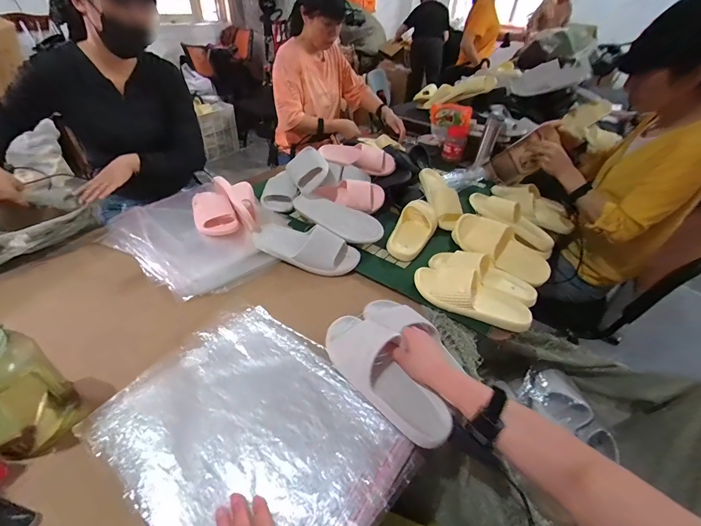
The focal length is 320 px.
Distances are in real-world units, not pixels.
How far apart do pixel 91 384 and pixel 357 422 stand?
454 mm

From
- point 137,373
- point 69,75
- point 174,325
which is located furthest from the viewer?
point 69,75

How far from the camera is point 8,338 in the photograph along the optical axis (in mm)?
424

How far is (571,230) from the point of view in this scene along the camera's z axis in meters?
1.116

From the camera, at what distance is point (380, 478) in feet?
1.515

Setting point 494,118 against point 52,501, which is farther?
point 494,118

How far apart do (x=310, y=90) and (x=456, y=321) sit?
1280mm

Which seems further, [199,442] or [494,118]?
[494,118]

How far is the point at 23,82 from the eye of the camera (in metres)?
0.925

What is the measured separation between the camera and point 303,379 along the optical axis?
1.896 feet

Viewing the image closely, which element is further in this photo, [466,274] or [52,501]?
[466,274]

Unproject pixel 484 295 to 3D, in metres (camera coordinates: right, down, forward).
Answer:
(0.307, 0.074, 0.735)

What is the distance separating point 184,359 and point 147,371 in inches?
2.28

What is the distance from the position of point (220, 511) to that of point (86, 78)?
3.898 feet

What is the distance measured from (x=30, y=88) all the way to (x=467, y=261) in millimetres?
1335

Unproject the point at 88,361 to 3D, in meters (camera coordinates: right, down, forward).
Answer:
(-0.469, 0.176, 0.572)

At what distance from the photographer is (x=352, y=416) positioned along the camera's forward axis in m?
0.526

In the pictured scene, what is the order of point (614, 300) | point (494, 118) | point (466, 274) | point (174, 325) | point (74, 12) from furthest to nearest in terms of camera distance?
point (494, 118) → point (614, 300) → point (74, 12) → point (466, 274) → point (174, 325)

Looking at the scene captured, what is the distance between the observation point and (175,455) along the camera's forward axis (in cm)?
45.8

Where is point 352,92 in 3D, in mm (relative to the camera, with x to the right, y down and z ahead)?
(8, -904, 1697)

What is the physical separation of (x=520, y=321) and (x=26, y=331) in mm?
969

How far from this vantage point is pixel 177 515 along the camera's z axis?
1.345ft

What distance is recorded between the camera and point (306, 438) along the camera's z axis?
49.8 cm
